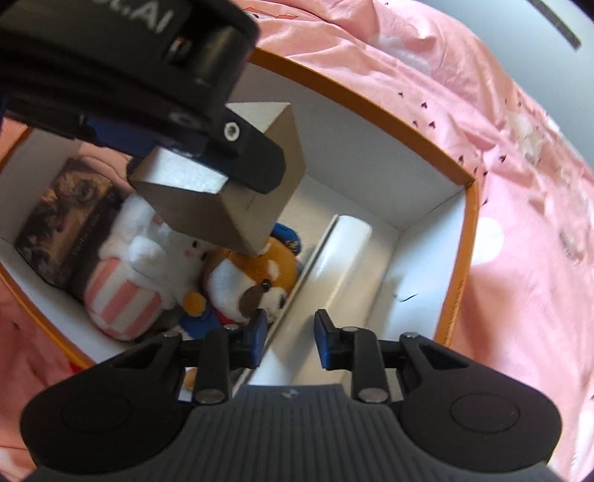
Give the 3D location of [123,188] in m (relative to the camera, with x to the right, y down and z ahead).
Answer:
(-0.123, -0.044, 0.172)

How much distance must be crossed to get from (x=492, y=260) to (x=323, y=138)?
20.1 centimetres

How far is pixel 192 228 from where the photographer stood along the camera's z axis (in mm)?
127

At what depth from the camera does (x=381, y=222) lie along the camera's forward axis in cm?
26.8

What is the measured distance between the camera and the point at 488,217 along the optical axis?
25.9 centimetres

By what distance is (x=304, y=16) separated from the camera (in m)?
0.367

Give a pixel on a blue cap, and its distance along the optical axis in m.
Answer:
(286, 237), 0.191 m

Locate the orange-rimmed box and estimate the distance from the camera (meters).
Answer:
(457,260), 0.160 meters

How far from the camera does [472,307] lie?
21.6 cm

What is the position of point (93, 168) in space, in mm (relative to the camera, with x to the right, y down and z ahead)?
(-152, -63, 167)

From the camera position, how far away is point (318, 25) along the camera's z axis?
1.087ft

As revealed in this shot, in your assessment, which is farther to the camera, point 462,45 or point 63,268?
point 462,45

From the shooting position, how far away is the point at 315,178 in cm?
26.5

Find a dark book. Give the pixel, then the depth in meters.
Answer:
(63,223), 0.151 meters

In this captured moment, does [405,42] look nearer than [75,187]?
No

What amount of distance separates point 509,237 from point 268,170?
10.73 inches

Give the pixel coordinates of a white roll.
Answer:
(345, 256)

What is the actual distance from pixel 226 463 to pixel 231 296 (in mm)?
126

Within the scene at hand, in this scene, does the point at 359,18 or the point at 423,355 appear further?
the point at 359,18

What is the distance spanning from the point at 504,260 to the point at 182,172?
0.283 metres

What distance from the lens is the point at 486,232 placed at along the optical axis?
0.814ft
